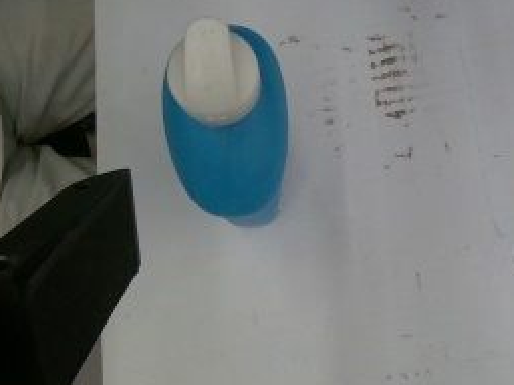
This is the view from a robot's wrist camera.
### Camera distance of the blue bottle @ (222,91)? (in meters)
0.152 m.

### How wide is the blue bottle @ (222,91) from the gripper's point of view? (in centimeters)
5.0 cm, roughly.

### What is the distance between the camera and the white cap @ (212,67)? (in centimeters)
Looks like 14.9 cm.

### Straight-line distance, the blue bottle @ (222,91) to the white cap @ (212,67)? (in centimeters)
Around 0.9 cm.

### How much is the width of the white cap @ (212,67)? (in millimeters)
roughly 32 mm

